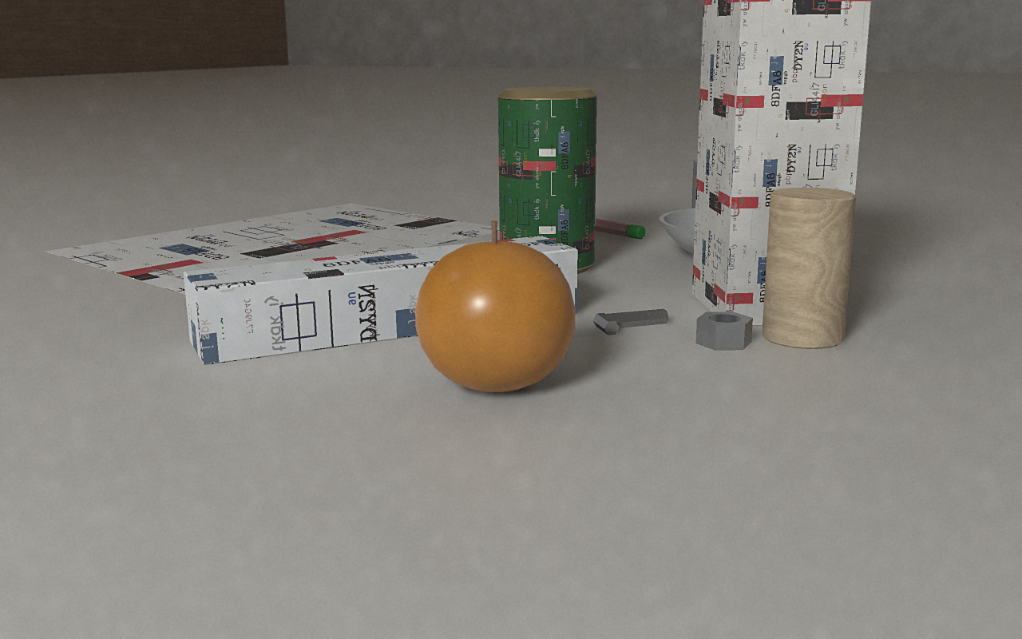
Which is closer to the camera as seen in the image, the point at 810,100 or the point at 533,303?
the point at 533,303

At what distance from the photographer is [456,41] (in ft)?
15.469

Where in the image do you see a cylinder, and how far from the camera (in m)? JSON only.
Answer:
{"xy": [808, 267], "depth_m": 0.522}

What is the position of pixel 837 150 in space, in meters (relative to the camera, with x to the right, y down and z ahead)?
(0.175, -0.090, 0.552)

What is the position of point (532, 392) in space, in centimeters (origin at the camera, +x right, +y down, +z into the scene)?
(1.0, 3.4, 47.3)

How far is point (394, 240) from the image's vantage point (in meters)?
0.818

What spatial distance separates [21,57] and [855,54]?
4100 mm

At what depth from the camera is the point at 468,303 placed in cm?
43.9

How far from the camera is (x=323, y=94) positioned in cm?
274.2

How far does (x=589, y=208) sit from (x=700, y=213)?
0.318 ft

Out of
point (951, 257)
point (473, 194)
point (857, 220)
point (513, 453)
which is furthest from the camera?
point (473, 194)

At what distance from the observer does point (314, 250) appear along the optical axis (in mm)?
785

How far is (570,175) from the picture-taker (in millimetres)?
675

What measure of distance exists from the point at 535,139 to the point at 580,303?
11.7cm

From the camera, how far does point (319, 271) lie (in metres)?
0.541

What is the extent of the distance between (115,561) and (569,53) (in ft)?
14.156

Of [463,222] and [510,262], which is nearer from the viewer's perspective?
[510,262]

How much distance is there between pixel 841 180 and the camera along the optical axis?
0.557 meters
